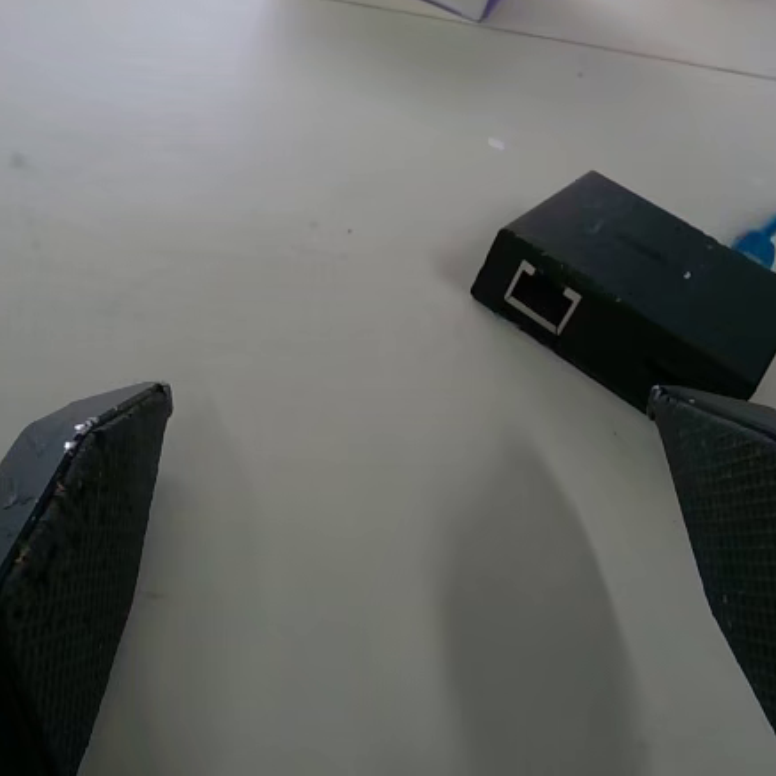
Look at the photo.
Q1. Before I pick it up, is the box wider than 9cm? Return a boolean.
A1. False

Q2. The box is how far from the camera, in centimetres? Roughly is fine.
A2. 14

